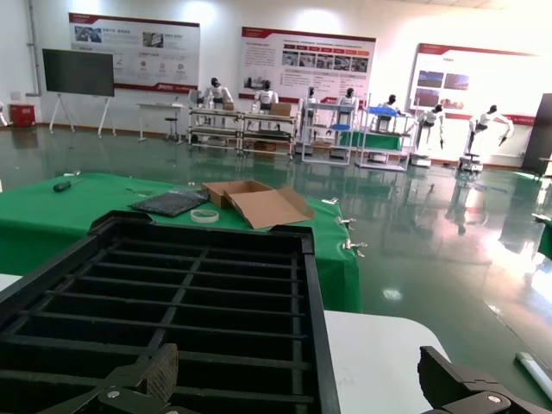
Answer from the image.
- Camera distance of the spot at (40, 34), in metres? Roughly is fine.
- approximately 6.95 metres
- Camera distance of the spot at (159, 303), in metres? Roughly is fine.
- approximately 0.39 metres
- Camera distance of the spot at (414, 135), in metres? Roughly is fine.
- approximately 6.87 metres
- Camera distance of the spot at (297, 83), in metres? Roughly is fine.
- approximately 7.37 metres
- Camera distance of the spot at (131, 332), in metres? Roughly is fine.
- approximately 0.36 metres
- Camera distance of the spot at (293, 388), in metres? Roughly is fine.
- approximately 0.31 metres
